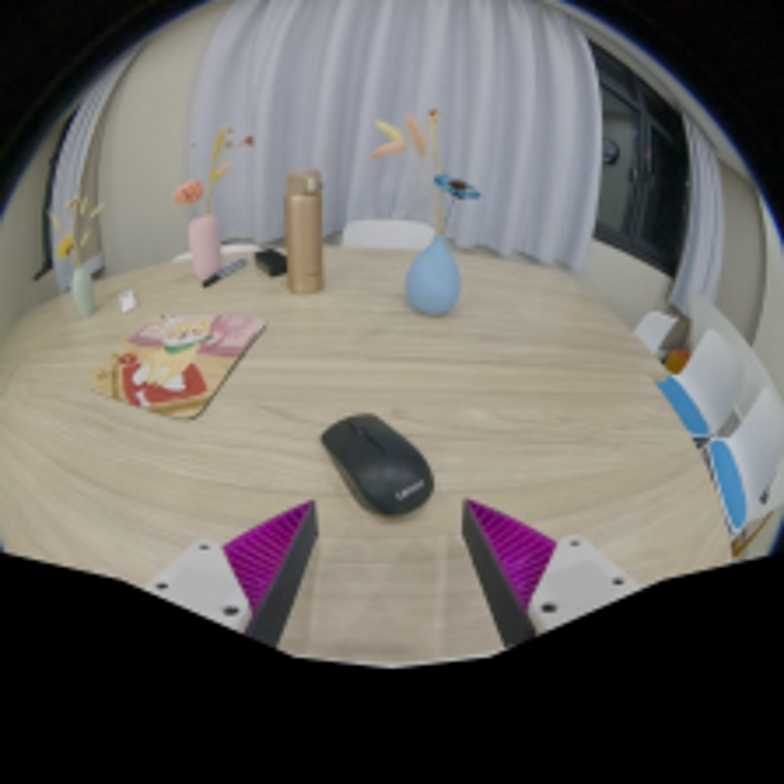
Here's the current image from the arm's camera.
**How wide is the black computer mouse where the fingers would close on it in cm? Leave out the unit.**
5.7

**The black computer mouse is how far from the camera in cm? Leave out the unit.**
21.9

**What's the depth to the pen in cm? Leave out the unit.**
59.4

**Please determine how far apart the blue vase at (435, 285) and the black computer mouse at (386, 470) are. I need it in cm. Leave out the unit.**
29.8

